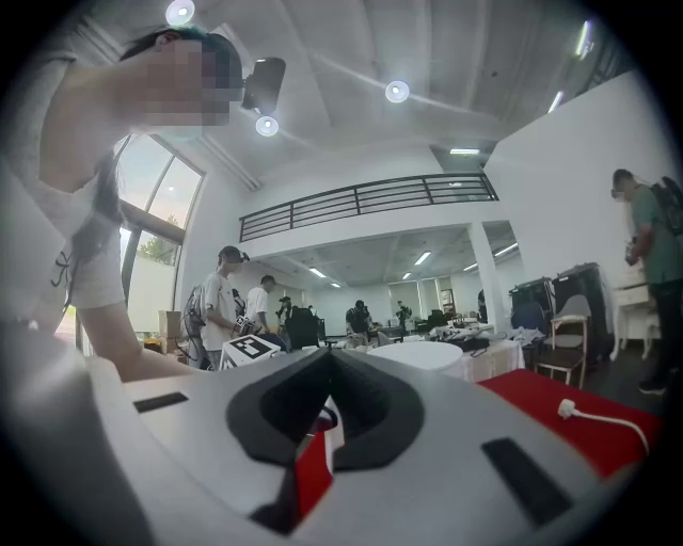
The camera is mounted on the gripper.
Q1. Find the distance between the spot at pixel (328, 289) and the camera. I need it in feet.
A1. 17.4

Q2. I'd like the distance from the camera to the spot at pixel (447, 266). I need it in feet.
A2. 15.1

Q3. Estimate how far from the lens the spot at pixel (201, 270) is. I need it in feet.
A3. 8.3

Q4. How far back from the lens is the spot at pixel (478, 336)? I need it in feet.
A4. 2.9

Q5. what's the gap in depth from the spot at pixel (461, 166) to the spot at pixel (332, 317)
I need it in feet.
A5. 6.8

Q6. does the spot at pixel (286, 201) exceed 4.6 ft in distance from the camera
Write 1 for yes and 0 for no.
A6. 1

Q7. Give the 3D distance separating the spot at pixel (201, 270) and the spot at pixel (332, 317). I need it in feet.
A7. 12.4

